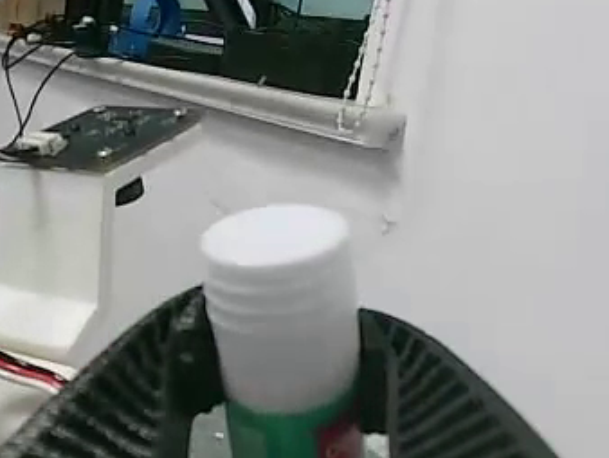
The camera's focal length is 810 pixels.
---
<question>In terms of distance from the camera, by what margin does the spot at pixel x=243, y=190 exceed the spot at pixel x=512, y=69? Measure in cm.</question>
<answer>roughly 26.6 centimetres</answer>
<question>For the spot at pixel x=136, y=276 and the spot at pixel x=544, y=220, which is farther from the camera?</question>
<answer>the spot at pixel x=136, y=276</answer>
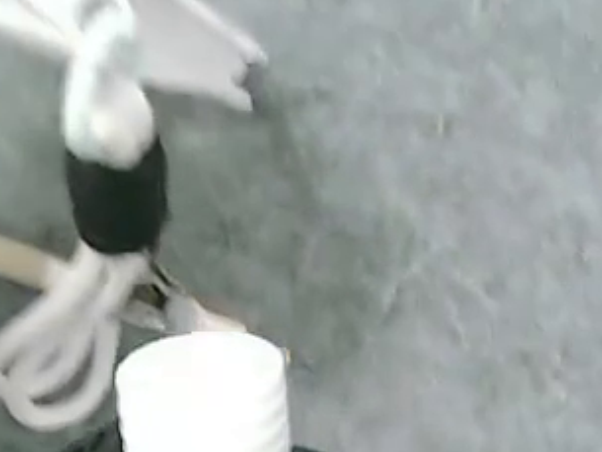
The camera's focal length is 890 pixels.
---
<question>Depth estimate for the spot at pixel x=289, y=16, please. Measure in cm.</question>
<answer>roughly 35.0 centimetres</answer>
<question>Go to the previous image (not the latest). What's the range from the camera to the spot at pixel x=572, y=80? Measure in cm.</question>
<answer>roughly 54.6 centimetres</answer>
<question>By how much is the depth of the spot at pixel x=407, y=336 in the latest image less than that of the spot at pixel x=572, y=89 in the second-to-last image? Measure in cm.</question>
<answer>25.8 centimetres</answer>
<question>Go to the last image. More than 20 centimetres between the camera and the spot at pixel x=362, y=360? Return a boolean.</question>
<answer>true</answer>
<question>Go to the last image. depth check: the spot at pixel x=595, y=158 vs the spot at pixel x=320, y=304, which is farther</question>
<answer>the spot at pixel x=595, y=158</answer>
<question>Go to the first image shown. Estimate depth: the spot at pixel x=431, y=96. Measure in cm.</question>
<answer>roughly 64.8 centimetres</answer>
